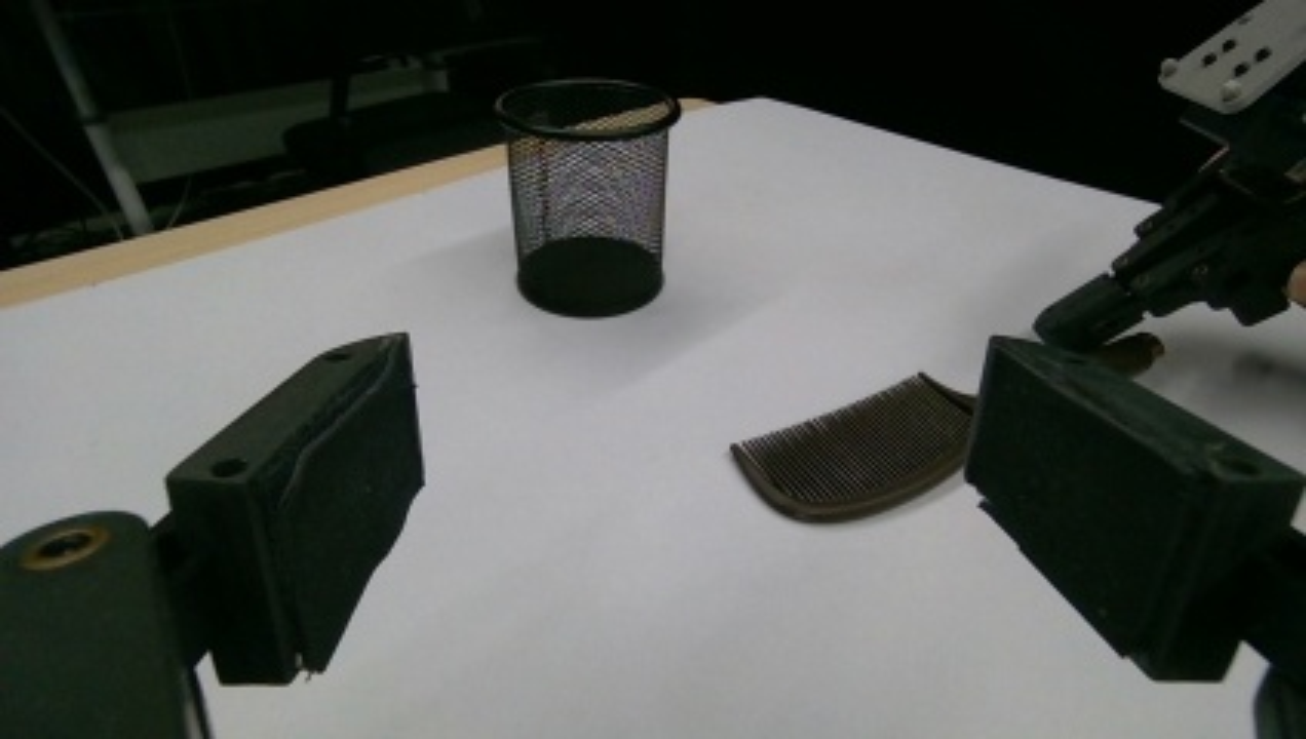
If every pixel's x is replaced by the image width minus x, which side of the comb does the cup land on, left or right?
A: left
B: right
B
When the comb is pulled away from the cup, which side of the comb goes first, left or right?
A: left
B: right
B
